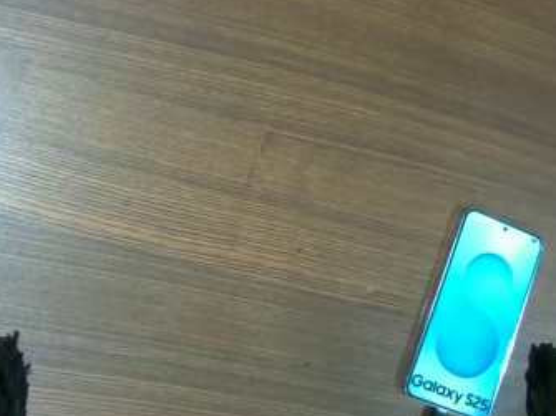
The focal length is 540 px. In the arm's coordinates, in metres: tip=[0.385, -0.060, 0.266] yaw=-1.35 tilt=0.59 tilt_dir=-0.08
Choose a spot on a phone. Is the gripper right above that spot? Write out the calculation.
Phone: at (455, 377)
Spot straight below the gripper: (206, 272)
Gap right in the image: about 0.184 m
Gap up in the image: about -0.077 m
Image right, in the arm's axes = (cos(yaw), sin(yaw)) = (cos(-1.35), sin(-1.35)) = (0.219, -0.976)
Image up, in the arm's axes = (-sin(yaw), cos(yaw)) = (0.976, 0.219)
Move = gap right * image right + gap up * image up = 0.184 * (0.219, -0.976) + (-0.077) * (0.976, 0.219) = (-0.035, -0.196) m
New position = tip + move = (0.385, -0.060) + (-0.035, -0.196) = (0.350, -0.256) m
Distance to move = sqrt((-0.035)^2 + (-0.196)^2) = 0.199 m
Lined up (within 0.02 m)? 0.199 >= 0.02, so no
